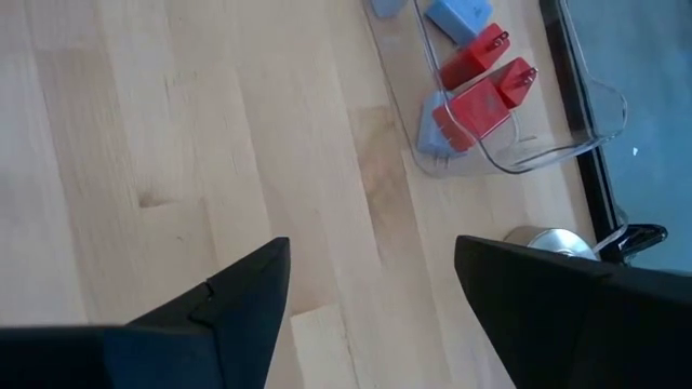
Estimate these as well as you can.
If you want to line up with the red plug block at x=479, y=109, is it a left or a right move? right
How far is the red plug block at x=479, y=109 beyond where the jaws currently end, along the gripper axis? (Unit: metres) 0.226
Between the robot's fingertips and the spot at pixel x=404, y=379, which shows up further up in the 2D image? the robot's fingertips
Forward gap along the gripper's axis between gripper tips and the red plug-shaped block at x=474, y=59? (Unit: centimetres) 25.4
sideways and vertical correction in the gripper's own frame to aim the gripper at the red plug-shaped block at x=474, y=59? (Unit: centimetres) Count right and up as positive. (+11.0, +5.6)
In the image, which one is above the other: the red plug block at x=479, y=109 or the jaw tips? the red plug block at x=479, y=109
